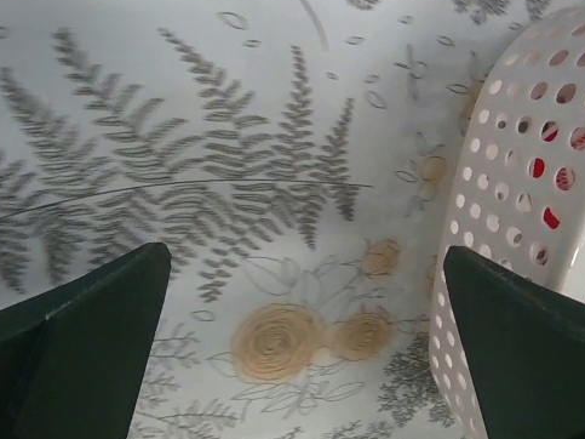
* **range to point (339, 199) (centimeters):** 18.7
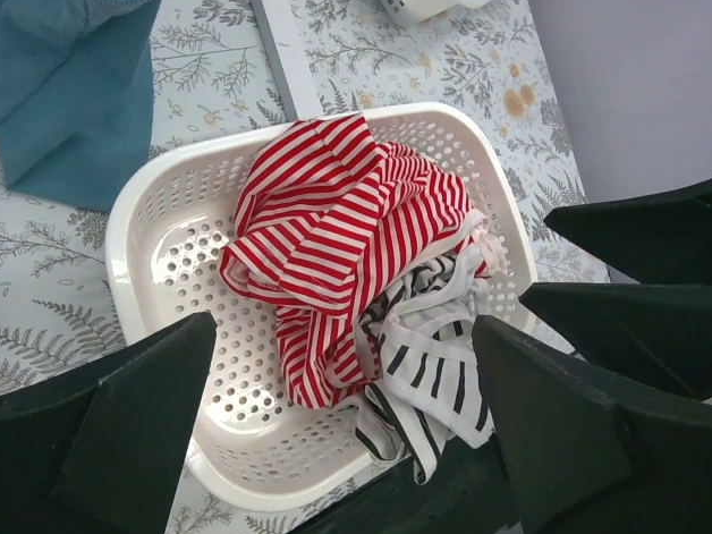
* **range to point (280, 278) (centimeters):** 29.3
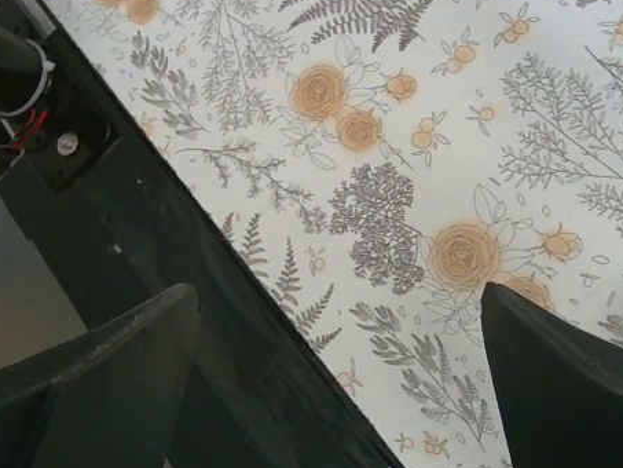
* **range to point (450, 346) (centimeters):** 31.2
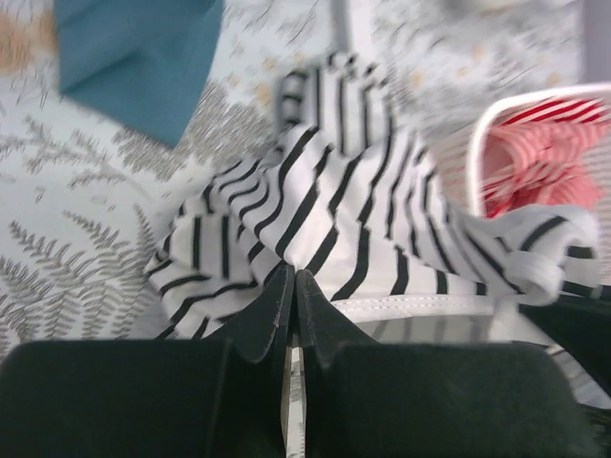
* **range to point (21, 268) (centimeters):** 23.0
